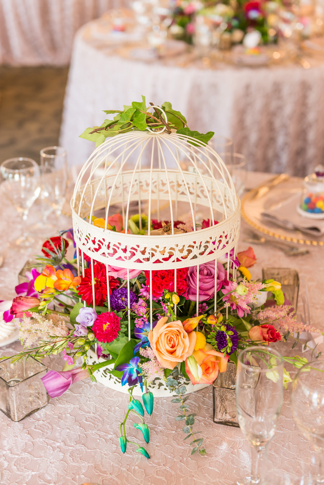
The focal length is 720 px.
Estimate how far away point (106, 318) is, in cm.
91.6
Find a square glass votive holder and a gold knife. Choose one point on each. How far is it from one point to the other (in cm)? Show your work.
Square glass votive holder: at (225, 397), depth: about 90.5 cm
Gold knife: at (269, 185), depth: about 149.2 cm
Offset in the image plane: about 34.6 cm
Depth offset = 149.2 - 90.5 = 58.7 cm
Straight-line distance = sqrt(offset in the image plane^2 + depth offset^2) = sqrt(34.6^2 + 58.7^2) = 68.1 cm
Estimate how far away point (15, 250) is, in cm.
129.1
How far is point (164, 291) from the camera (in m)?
0.907
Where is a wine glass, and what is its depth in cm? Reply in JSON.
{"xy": [52, 184], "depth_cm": 127.1}
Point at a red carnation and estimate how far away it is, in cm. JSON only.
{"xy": [97, 285], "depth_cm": 95.5}
